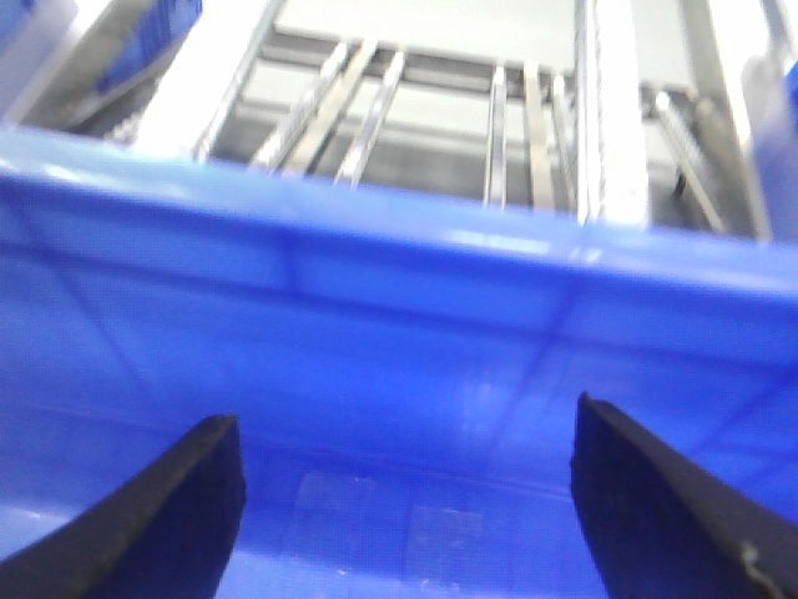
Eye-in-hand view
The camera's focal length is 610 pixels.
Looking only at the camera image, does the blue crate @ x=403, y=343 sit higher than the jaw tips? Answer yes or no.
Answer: yes
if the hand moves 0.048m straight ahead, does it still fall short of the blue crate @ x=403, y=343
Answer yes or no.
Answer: yes
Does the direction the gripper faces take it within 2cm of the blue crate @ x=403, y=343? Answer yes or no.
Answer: yes
